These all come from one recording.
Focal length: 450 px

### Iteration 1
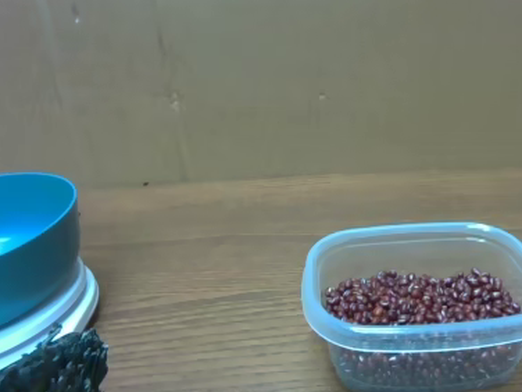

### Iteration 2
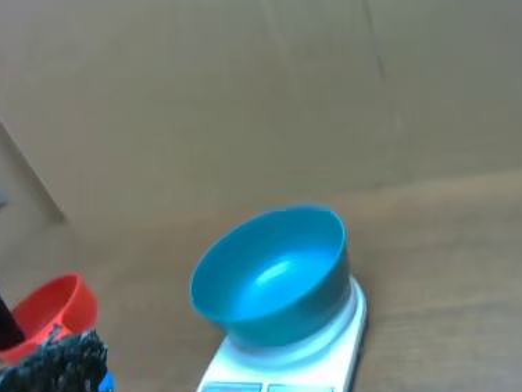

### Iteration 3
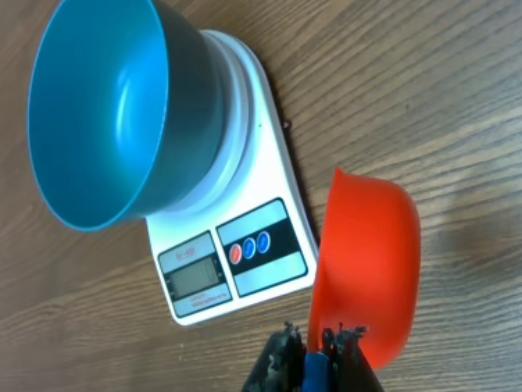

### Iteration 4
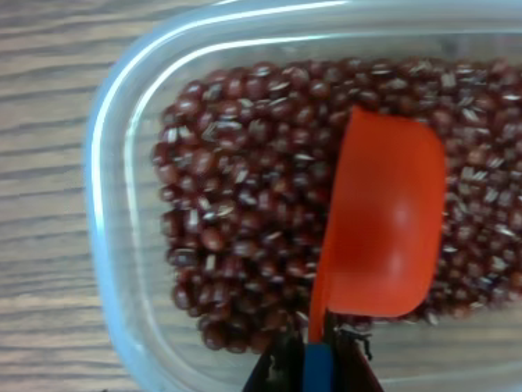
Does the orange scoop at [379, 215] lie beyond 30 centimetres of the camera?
no

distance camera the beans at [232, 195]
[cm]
14.3

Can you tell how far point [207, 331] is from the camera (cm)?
14.8

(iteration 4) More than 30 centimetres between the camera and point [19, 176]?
no

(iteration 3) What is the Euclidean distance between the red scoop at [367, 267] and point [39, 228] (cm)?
53.6

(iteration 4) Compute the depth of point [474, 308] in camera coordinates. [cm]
15.5

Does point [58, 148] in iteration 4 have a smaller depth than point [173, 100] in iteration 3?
yes

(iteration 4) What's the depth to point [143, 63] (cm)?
18.4

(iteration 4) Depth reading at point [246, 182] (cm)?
14.2

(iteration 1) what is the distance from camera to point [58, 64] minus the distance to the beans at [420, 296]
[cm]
29.2

